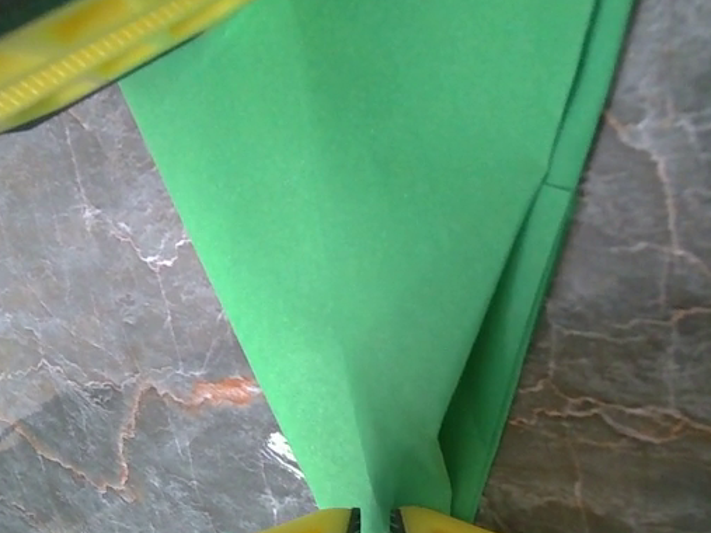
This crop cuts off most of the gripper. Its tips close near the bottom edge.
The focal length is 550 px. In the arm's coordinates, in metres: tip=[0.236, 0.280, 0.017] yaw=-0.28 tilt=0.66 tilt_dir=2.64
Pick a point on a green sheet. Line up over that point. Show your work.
Green sheet: at (369, 154)
Spot straight below the gripper: (384, 526)
Gap right in the picture ~ -0.001 m
Gap up in the picture ~ 0.061 m
Picture right, in the arm's axes = (cos(yaw), sin(yaw)) = (cos(-0.28), sin(-0.28)) = (0.961, -0.276)
Picture up, in the arm's axes = (-sin(yaw), cos(yaw)) = (0.276, 0.961)
Move = gap right * picture right + gap up * picture up = -0.001 * (0.961, -0.276) + 0.061 * (0.276, 0.961) = (0.016, 0.059) m
Goal = tip + move = (0.236, 0.280) + (0.016, 0.059) = (0.252, 0.339) m
Length of the move = sqrt(0.016**2 + 0.059**2) = 0.061 m
Lined up before the move (within 0.02 m)? 0.061 >= 0.02, so no
